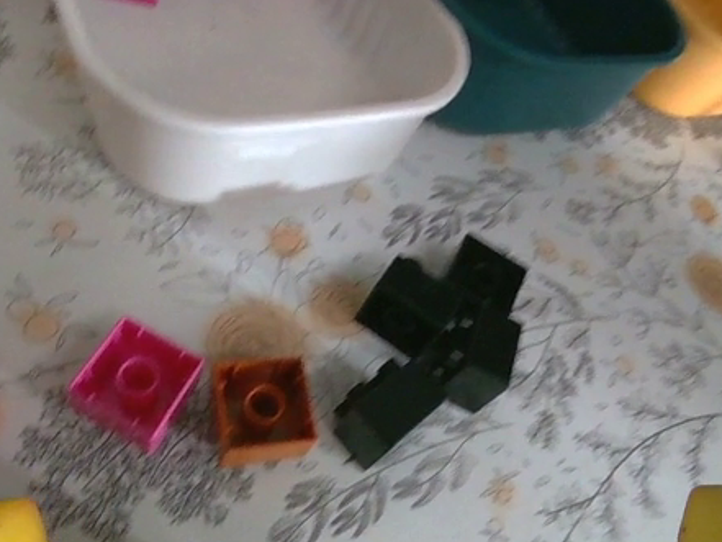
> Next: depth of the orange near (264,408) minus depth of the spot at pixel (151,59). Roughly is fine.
Approx. -3 inches
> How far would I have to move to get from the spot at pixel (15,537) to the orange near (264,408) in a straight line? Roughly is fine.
Approx. 5 inches
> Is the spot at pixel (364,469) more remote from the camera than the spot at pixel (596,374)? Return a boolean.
False
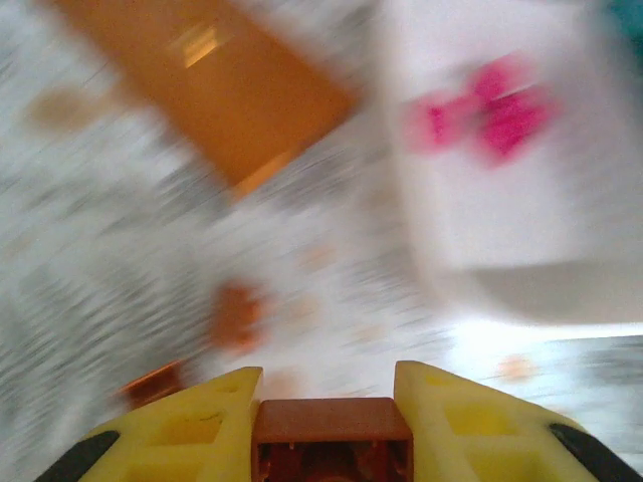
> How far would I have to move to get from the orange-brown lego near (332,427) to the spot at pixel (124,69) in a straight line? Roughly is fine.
Approx. 11 inches
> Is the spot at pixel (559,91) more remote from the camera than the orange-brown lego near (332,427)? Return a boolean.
True
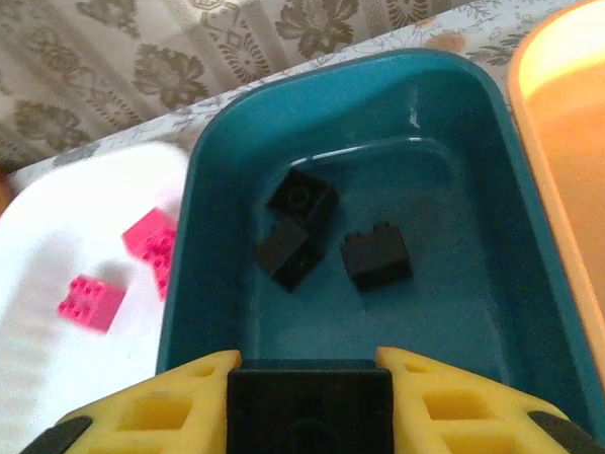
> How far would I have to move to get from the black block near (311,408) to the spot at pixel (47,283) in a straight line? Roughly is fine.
Approx. 11 inches
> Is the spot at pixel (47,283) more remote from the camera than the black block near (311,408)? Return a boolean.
True
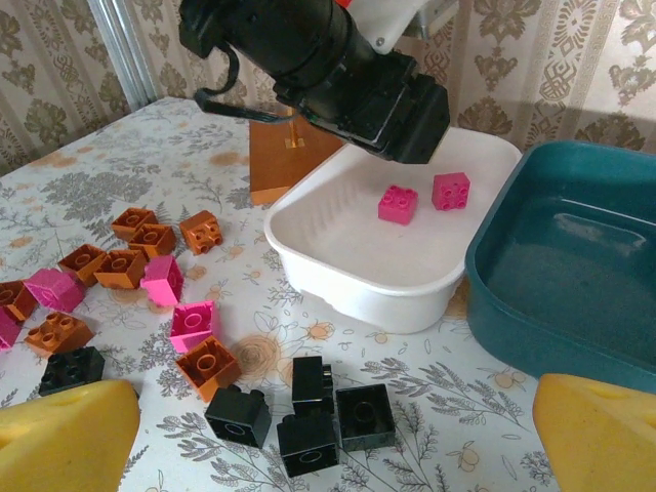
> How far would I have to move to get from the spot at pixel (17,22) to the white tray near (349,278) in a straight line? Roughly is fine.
Approx. 27 inches
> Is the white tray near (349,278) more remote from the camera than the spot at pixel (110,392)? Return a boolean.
True
